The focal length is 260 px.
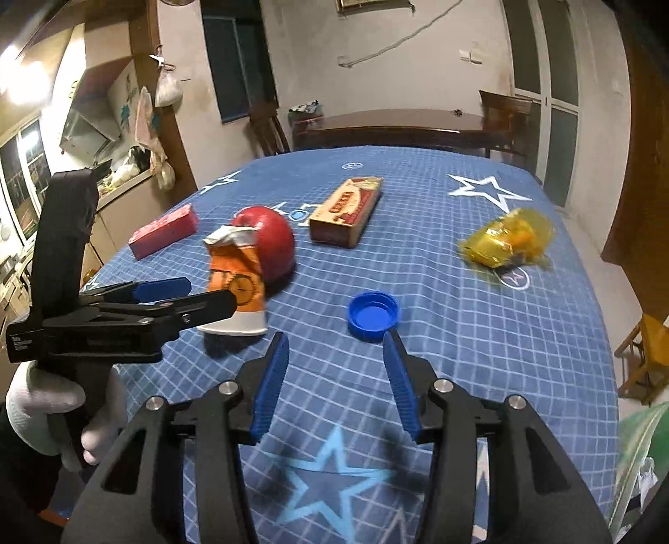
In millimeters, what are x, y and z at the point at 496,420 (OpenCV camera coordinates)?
(50, 46, 60)

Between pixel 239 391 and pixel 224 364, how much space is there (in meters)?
0.126

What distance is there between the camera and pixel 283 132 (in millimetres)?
1796

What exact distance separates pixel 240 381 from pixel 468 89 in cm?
216.9

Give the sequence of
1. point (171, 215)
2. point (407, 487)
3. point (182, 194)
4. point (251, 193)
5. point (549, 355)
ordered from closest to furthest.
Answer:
point (407, 487)
point (549, 355)
point (171, 215)
point (251, 193)
point (182, 194)

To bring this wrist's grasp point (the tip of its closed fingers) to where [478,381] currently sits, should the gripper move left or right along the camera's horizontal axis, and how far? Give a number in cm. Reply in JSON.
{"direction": "right", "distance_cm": 9.1}

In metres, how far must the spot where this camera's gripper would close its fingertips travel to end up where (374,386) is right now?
0.048

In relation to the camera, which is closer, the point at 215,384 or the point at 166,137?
the point at 215,384

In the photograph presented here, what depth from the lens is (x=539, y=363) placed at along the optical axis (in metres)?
0.136

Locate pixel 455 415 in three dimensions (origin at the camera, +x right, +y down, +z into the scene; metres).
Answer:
(0.034, 0.041, 0.061)

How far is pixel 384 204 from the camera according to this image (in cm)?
34.7

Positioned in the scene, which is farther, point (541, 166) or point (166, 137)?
point (541, 166)

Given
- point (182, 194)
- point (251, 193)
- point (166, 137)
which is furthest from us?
point (182, 194)

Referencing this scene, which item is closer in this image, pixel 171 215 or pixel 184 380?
pixel 184 380

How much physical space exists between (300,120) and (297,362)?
2206mm

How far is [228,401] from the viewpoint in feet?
0.221

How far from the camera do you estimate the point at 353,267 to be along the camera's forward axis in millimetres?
250

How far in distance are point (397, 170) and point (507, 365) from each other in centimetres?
40.6

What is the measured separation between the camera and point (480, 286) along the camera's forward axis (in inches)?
8.05

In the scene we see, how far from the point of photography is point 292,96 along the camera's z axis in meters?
1.912

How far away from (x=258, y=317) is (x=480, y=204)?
12.80 inches

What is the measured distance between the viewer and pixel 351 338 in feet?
0.611

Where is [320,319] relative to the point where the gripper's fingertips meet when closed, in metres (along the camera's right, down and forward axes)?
(-0.015, -0.002, 0.074)

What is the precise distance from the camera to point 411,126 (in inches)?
34.21

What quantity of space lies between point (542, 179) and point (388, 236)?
224.2cm

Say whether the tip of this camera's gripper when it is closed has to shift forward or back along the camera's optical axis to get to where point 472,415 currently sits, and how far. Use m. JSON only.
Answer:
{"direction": "back", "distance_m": 0.069}

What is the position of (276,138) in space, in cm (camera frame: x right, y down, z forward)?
(-47.7, -105.3, 172.7)
